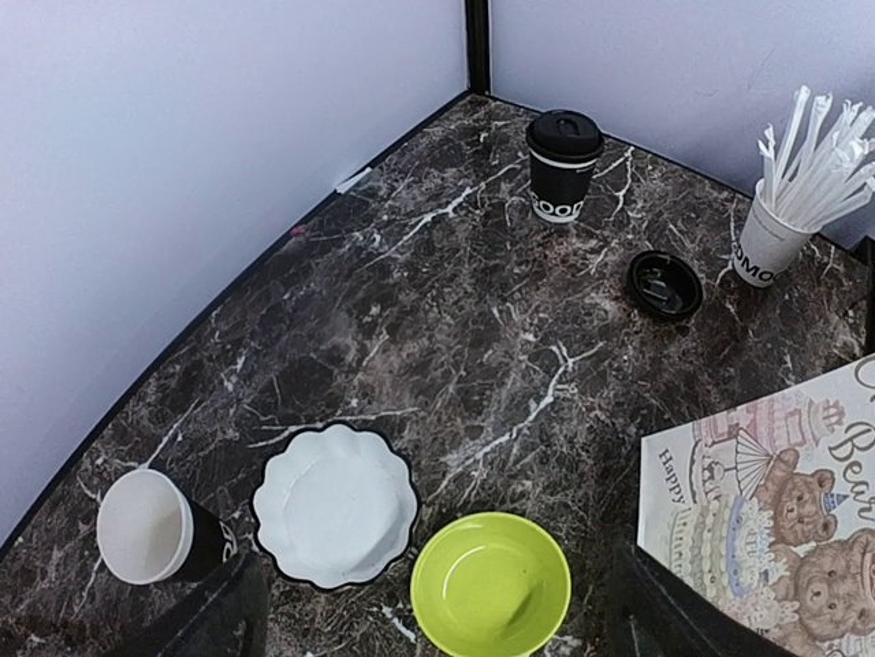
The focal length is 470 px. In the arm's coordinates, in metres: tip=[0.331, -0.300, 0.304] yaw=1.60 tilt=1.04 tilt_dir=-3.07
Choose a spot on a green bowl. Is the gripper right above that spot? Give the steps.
Green bowl: at (490, 582)
Spot straight below the gripper: (466, 608)
Error right in the image ≈ 0.019 m
Error up in the image ≈ 0.020 m
Image right, in the arm's axes = (cos(yaw), sin(yaw)) = (cos(1.60), sin(1.60)) = (-0.029, 1.000)
Image up, in the arm's axes = (-sin(yaw), cos(yaw)) = (-1.000, -0.029)
Move = error right × image right + error up × image up = 0.019 × (-0.029, 1.000) + 0.020 × (-1.000, -0.029) = (-0.021, 0.018) m
Goal = tip + move = (0.331, -0.300) + (-0.021, 0.018) = (0.310, -0.282) m
Distance to move = √((-0.021)² + 0.018²) = 0.028 m
Lined up (within 0.02 m)? 0.028 ≥ 0.02, so no
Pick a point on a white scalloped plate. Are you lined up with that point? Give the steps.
White scalloped plate: at (335, 503)
Spot straight below the gripper: (466, 608)
Error right in the image ≈ -0.108 m
Error up in the image ≈ 0.090 m
Image right, in the arm's axes = (cos(yaw), sin(yaw)) = (cos(1.60), sin(1.60)) = (-0.029, 1.000)
Image up, in the arm's axes = (-sin(yaw), cos(yaw)) = (-1.000, -0.029)
Move = error right × image right + error up × image up = -0.108 × (-0.029, 1.000) + 0.090 × (-1.000, -0.029) = (-0.087, -0.111) m
Goal = tip + move = (0.331, -0.300) + (-0.087, -0.111) = (0.244, -0.411) m
Distance to move = √((-0.087)² + (-0.111)²) = 0.141 m
Lined up (within 0.02 m)? 0.141 ≥ 0.02, so no
